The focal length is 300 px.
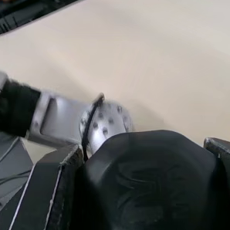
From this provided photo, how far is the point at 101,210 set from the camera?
0.237 feet

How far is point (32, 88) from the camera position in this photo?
1.092ft

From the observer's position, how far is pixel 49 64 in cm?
60.0

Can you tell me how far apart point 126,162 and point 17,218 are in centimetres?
3.1

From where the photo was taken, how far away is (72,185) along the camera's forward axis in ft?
0.262

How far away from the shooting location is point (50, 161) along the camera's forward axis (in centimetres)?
7.8

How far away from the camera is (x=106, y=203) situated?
0.073 meters

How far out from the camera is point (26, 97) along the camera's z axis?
0.321 m

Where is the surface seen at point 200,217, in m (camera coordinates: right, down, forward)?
(0.020, 0.024, 0.071)

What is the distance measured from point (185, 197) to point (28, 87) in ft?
0.935

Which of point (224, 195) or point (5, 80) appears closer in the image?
point (224, 195)

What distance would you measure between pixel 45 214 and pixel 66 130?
27.0 centimetres

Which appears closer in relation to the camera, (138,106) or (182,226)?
(182,226)

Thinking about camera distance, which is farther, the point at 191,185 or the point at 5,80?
the point at 5,80

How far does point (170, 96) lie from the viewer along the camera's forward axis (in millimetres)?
458

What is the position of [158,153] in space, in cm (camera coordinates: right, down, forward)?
(1.2, 1.0, 8.0)

